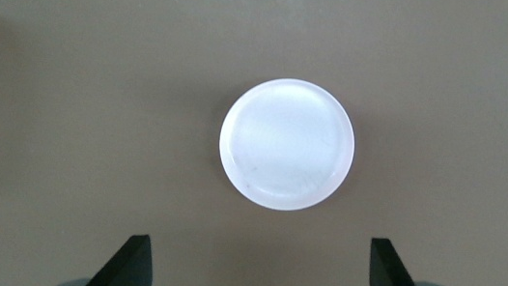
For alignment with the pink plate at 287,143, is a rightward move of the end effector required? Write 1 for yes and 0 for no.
1
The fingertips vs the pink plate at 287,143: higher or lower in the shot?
lower
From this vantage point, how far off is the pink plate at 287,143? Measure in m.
0.527
